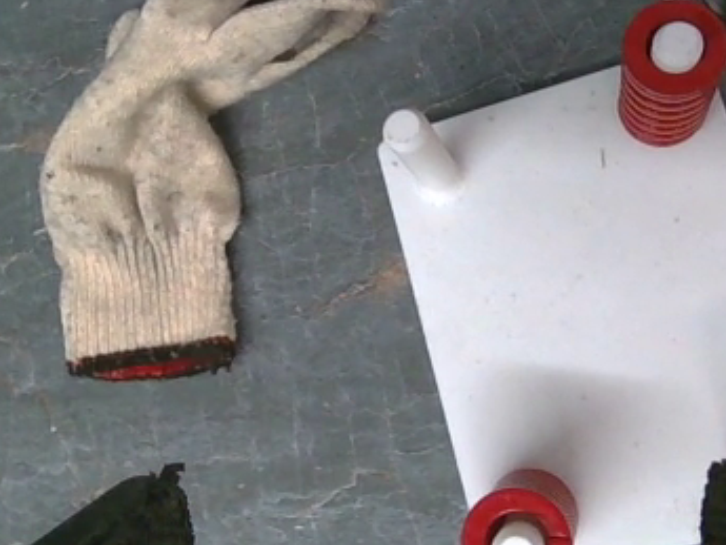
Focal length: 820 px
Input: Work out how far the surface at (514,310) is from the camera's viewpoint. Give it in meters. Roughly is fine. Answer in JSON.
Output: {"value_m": 0.28}
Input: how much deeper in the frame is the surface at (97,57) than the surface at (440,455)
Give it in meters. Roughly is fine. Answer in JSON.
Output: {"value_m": 0.06}
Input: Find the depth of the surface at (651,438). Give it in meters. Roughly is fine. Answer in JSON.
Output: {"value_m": 0.26}
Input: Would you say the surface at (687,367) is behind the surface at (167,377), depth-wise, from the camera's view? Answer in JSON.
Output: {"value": false}
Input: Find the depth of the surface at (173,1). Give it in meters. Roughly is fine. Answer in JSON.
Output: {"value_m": 0.28}
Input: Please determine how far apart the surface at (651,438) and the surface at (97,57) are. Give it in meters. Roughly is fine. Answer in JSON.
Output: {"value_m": 0.27}
